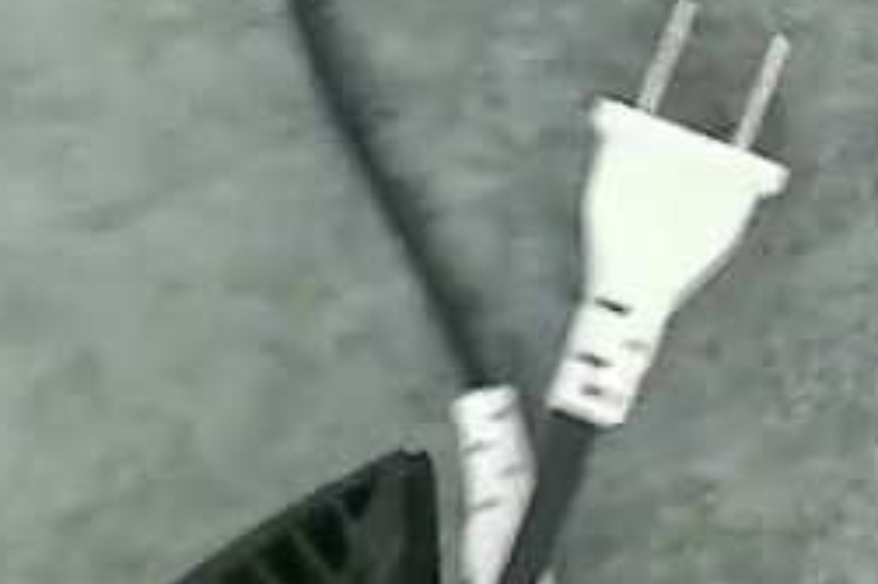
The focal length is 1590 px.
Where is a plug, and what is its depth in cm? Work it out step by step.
Pixel: (673, 194)
Endpoints: (592, 171), (725, 262)
Size in the image = √((725 - 592)² + (262 - 171)²) = 161 px
Actual size ≈ 2.1 cm
Distance = focal length · actual size / size in the image = 1590 · 2.1 / 161 = 20.7 cm
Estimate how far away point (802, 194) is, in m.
0.211
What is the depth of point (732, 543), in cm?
21.8
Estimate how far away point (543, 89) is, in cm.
20.5
